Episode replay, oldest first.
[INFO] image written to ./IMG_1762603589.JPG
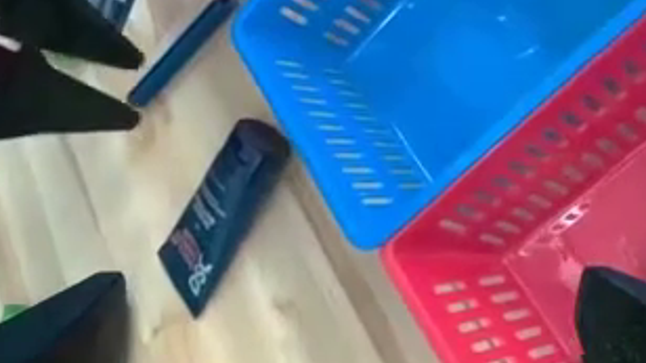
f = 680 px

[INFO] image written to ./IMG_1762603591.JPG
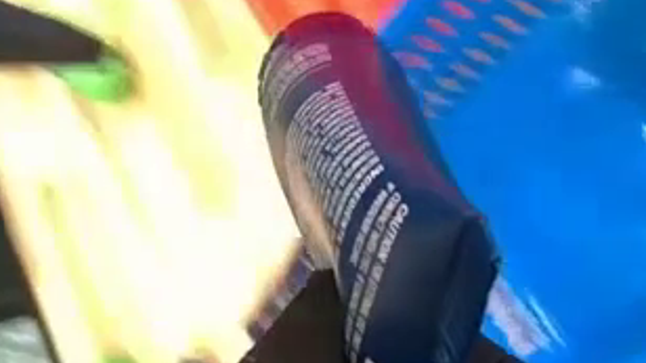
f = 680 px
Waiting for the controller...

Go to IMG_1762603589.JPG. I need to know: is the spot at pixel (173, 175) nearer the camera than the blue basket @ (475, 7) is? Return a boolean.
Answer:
False
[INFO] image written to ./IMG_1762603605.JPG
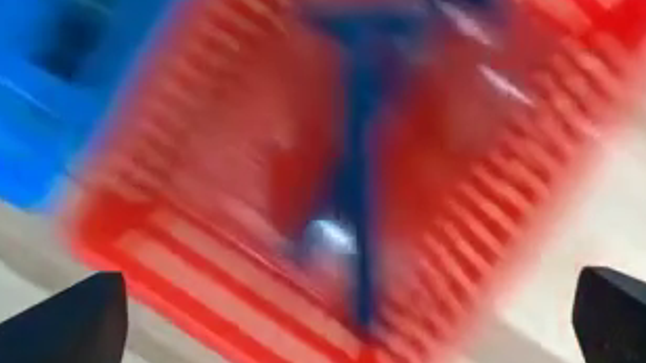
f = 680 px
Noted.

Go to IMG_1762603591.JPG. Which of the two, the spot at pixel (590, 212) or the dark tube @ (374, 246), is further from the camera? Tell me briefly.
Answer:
The farther one is the spot at pixel (590, 212).
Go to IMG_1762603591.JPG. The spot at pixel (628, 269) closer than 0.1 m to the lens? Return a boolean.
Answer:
False
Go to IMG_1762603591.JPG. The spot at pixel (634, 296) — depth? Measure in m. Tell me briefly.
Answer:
0.207 m from the camera.
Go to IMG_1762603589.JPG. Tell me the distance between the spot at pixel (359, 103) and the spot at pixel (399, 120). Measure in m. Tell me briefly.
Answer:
Somewhere around 0.018 m.
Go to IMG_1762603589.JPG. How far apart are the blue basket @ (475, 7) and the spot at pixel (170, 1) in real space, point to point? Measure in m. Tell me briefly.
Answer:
It comes to 0.197 m.
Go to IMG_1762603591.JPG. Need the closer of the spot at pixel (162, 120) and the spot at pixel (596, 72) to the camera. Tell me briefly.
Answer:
The spot at pixel (596, 72) is closer to the camera.
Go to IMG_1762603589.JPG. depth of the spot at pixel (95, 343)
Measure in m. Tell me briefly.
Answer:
Somewhere near 0.091 m.
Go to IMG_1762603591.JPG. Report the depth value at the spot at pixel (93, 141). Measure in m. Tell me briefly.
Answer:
About 0.445 m from the camera.
